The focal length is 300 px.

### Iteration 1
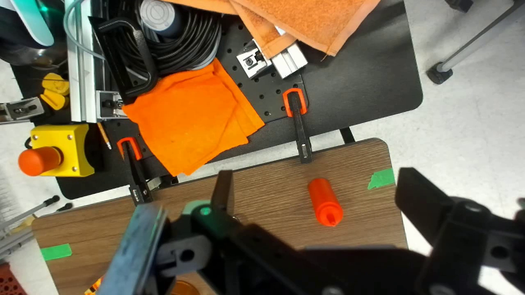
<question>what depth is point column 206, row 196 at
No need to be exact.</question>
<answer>494 mm</answer>
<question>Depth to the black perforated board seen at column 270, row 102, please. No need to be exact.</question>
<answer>435 mm</answer>
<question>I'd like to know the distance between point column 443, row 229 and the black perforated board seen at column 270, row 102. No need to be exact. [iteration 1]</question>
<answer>354 mm</answer>
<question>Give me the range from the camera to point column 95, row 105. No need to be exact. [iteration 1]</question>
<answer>421 mm</answer>

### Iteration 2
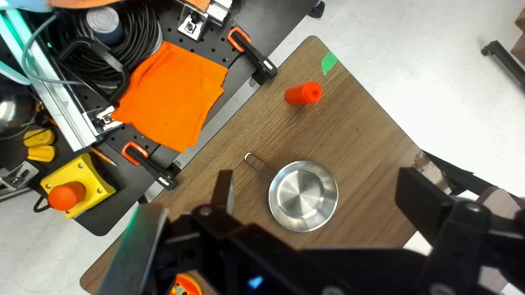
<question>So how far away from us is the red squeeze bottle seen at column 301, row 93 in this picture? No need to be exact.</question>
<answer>487 mm</answer>
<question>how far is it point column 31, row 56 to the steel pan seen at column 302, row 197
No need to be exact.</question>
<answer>497 mm</answer>
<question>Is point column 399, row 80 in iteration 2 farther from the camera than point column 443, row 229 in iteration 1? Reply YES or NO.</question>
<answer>YES</answer>

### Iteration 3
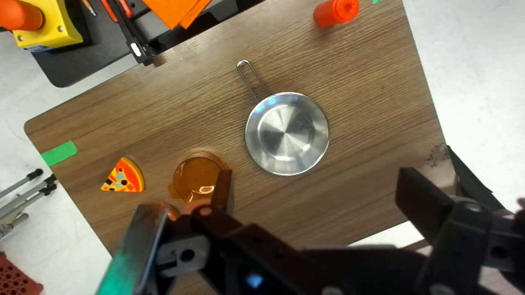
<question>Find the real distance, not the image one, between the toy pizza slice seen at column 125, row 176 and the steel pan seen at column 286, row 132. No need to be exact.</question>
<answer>277 mm</answer>
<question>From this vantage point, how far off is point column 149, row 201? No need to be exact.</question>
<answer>530 mm</answer>
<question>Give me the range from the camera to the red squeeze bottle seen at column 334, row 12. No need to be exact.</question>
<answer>373 mm</answer>
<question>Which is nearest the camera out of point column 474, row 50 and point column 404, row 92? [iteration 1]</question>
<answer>point column 404, row 92</answer>
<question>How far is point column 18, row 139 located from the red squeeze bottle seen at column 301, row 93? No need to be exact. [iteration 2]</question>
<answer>461 mm</answer>

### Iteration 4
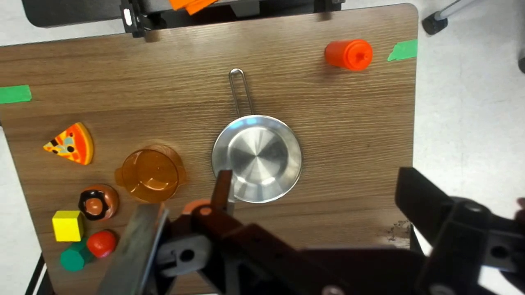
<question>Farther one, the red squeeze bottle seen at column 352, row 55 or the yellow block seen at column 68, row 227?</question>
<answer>the yellow block</answer>
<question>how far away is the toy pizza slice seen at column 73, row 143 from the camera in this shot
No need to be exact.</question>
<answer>450 mm</answer>
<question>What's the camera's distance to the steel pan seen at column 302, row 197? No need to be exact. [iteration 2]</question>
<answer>590 mm</answer>
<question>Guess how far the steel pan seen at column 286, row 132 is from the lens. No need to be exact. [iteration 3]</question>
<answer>500 mm</answer>

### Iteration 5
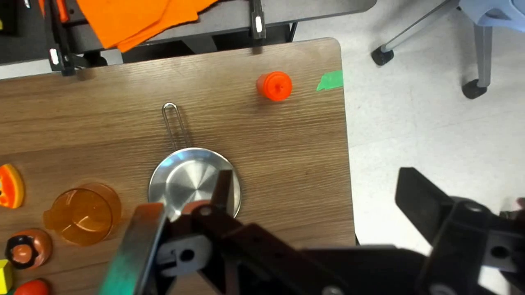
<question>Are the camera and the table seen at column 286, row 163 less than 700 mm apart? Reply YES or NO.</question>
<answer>YES</answer>
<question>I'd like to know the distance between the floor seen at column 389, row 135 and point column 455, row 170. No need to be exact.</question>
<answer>334 mm</answer>
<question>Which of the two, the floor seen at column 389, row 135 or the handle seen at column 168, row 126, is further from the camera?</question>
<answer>the floor</answer>
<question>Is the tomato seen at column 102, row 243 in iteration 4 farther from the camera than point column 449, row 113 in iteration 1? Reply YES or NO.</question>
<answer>NO</answer>
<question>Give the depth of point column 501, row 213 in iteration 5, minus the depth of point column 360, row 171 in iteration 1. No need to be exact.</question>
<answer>836 mm</answer>
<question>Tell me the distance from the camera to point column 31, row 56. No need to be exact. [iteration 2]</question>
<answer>437 mm</answer>
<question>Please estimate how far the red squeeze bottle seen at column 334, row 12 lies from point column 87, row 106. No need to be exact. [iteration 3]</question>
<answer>398 mm</answer>
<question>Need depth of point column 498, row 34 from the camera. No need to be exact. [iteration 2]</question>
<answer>1477 mm</answer>
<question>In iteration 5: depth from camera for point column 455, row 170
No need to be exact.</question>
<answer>1254 mm</answer>
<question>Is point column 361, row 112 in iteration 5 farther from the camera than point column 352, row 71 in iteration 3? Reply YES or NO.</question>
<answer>YES</answer>
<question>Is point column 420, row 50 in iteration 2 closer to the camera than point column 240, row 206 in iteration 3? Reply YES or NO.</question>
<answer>NO</answer>
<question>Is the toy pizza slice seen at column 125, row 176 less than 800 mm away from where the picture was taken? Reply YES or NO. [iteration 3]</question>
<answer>YES</answer>
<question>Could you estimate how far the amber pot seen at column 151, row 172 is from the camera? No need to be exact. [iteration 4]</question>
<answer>471 mm</answer>
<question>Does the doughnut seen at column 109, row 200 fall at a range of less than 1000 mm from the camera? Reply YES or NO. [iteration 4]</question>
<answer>YES</answer>
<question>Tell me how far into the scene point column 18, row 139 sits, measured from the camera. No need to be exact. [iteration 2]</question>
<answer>484 mm</answer>
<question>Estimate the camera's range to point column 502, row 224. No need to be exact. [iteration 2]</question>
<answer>112 mm</answer>
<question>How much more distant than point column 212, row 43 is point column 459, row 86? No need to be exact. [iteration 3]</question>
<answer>741 mm</answer>
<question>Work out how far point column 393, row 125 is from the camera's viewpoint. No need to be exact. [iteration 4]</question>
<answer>456 mm</answer>
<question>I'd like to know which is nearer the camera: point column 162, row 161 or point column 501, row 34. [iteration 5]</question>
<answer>point column 162, row 161</answer>
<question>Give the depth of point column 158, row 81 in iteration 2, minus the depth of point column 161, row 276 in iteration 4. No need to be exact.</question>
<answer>389 mm</answer>
